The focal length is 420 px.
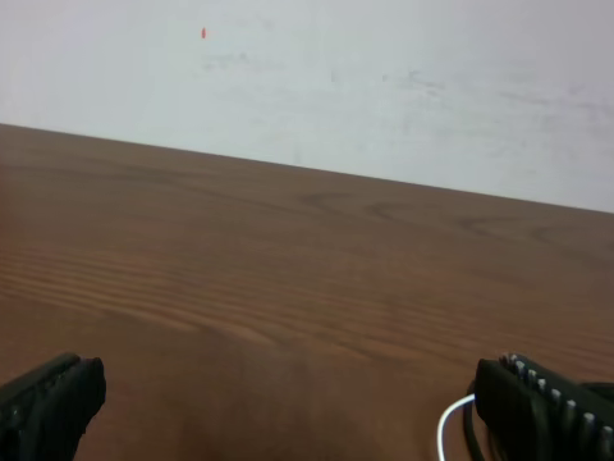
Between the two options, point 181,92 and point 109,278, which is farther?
point 181,92

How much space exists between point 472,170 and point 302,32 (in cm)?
30.6

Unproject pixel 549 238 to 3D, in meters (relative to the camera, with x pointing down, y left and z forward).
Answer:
(0.010, -0.303, 0.527)

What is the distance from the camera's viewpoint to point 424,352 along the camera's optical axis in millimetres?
335

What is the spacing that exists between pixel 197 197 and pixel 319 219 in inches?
5.93

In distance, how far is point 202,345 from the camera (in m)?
0.312

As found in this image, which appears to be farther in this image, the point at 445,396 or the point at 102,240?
the point at 102,240

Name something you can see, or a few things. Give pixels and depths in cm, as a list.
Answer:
- pale wall (393, 90): 55.9 cm

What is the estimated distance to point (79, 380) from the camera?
92 mm

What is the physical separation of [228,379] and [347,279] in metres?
0.159

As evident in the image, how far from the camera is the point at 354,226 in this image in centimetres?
49.4

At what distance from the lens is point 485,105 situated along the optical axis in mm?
560

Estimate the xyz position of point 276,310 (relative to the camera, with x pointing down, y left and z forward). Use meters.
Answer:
(0.068, 0.026, 0.354)

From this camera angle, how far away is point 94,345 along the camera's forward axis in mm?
297

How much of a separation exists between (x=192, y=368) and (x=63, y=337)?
0.100 metres

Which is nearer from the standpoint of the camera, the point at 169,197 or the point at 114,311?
the point at 114,311

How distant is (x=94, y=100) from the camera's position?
0.598 meters

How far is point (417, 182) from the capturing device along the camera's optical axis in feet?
2.044
